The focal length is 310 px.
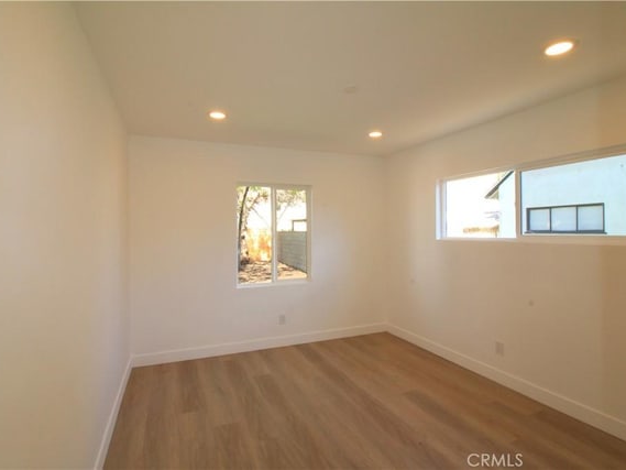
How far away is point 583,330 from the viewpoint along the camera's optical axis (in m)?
2.46

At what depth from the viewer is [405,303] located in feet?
14.0

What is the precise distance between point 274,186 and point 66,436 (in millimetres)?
3188

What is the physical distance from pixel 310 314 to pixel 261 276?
83cm

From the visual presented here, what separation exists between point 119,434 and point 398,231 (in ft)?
12.1

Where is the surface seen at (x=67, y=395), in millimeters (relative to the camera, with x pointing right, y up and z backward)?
(-1065, -696, -1313)

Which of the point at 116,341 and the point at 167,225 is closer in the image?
the point at 116,341

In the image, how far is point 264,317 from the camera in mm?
3893

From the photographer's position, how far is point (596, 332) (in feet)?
7.84

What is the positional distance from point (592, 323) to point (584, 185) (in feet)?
3.49

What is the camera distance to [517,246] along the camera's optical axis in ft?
9.53

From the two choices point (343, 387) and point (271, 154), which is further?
point (271, 154)

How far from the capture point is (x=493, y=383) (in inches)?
119

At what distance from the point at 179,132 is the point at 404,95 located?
226 centimetres

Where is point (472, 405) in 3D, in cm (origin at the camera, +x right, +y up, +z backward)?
(132, -141, -263)

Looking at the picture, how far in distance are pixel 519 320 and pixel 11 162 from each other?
354cm

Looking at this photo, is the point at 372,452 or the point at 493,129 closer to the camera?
the point at 372,452

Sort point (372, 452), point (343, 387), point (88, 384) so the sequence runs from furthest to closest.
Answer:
point (343, 387) > point (372, 452) > point (88, 384)

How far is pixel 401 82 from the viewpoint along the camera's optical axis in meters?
2.25

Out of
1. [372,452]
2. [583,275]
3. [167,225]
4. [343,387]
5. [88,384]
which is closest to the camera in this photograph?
[88,384]

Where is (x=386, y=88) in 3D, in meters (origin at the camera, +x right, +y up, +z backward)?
(0.55, 1.09, -2.34)

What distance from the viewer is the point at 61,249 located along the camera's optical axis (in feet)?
4.18

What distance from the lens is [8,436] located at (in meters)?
0.83
